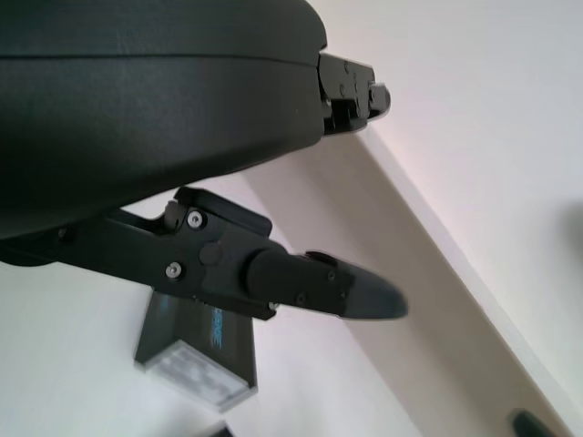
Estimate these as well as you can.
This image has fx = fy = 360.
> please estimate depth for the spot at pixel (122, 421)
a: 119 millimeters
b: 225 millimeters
b
